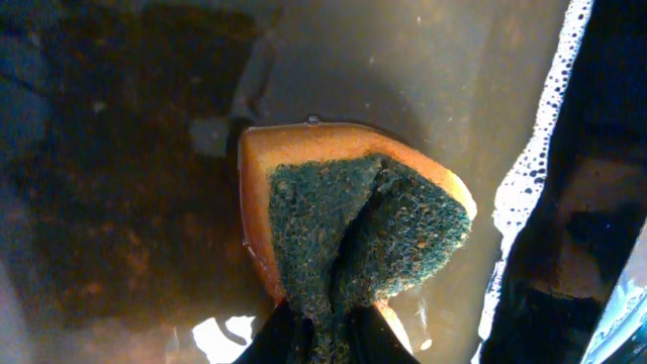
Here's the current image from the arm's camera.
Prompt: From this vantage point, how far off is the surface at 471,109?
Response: 10.6 cm

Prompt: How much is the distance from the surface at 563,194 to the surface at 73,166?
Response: 15.0 cm

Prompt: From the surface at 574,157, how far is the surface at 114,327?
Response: 15.3 cm

